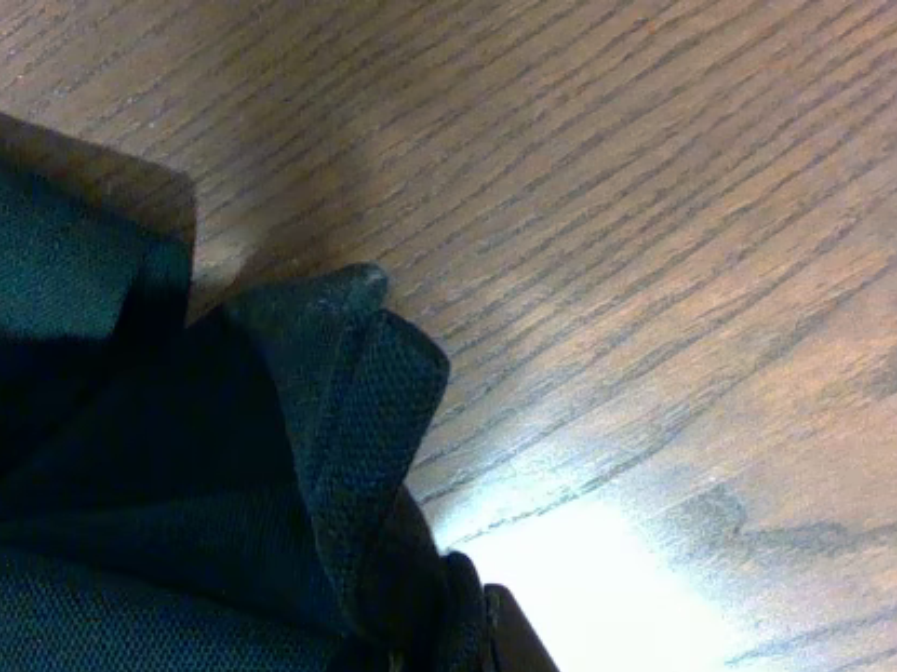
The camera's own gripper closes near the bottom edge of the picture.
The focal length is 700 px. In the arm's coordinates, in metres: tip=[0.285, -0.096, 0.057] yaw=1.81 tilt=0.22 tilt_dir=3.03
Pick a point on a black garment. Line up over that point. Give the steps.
Black garment: pixel (94, 530)
Going straight down, the gripper lands at: (418, 470)
Gap right in the image ≈ -0.065 m
Gap up in the image ≈ -0.004 m
Image right, in the arm's axes = (cos(yaw), sin(yaw)) = (cos(1.81), sin(1.81)) = (-0.237, 0.972)
Image up, in the arm's axes = (-sin(yaw), cos(yaw)) = (-0.972, -0.237)
Move = gap right · image right + gap up · image up = -0.065 · (-0.237, 0.972) + (-0.004) · (-0.972, -0.237) = (0.019, -0.062) m
Goal = tip + move = (0.285, -0.096) + (0.019, -0.062) = (0.304, -0.158) m
Length of the move = √(0.019² + (-0.062)²) = 0.065 m
Lined up before the move (within 0.02 m)? 0.065 ≥ 0.02, so no
